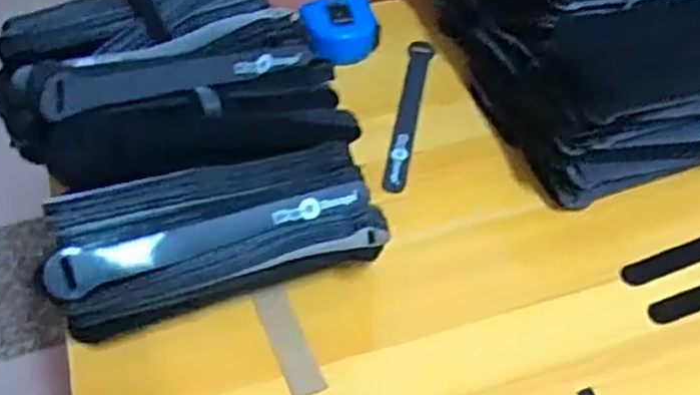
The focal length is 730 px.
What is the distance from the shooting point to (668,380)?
486mm

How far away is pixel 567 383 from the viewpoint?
1.568ft

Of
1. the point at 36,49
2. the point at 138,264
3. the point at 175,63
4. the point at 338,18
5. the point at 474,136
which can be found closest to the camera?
the point at 138,264

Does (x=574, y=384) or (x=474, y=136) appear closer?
(x=574, y=384)

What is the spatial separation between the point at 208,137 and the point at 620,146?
0.307 meters

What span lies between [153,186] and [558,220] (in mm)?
365

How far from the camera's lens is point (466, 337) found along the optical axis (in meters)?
0.512

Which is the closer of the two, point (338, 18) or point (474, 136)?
point (338, 18)

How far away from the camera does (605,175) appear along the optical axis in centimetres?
56.1

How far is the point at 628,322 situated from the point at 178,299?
31.2cm

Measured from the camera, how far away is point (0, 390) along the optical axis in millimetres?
1020

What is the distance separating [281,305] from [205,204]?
3.68 inches

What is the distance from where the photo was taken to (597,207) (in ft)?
2.098

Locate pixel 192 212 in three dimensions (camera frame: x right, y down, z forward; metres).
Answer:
(-0.098, 0.009, 0.458)

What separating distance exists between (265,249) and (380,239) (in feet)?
0.239

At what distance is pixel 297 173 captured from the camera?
488 millimetres

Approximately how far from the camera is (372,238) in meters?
0.465

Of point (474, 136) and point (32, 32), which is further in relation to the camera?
point (474, 136)

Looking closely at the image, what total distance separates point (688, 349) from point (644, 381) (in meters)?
0.049

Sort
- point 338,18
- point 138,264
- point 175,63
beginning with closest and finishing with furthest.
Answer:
point 138,264 → point 175,63 → point 338,18

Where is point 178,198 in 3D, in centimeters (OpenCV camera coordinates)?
(-10.7, 0.0, 46.0)

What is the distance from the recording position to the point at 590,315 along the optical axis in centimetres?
52.2

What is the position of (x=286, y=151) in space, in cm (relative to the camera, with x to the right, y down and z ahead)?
(-4.3, -3.1, 49.8)
